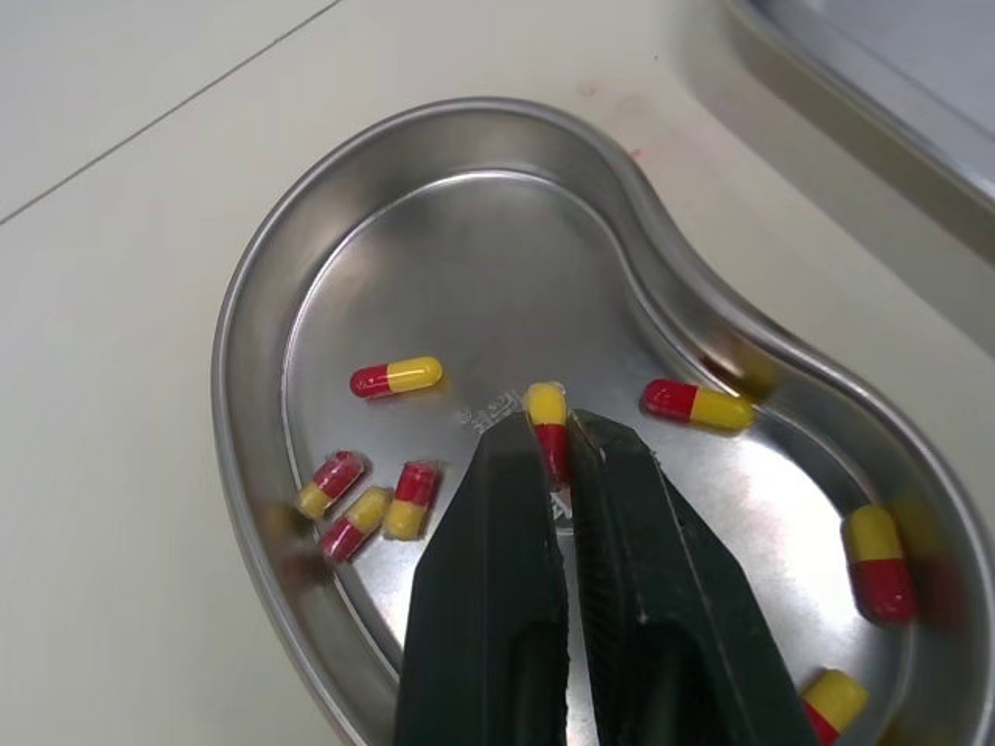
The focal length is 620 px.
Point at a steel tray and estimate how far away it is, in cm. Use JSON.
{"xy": [482, 233], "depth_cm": 16.9}
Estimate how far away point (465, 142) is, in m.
0.17
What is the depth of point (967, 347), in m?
0.13
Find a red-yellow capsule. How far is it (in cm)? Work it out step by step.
Position in the image: (389, 379)
Endpoints: (350, 386), (442, 369)
Size in the image = sqrt((442 - 350)^2 + (386 - 369)^2) = 94 px
Real size: about 2.4 cm
Distance = focal length * real size / size in the image = 620 * 2.4 / 94 = 15.8 cm
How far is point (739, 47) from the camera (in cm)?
17.4
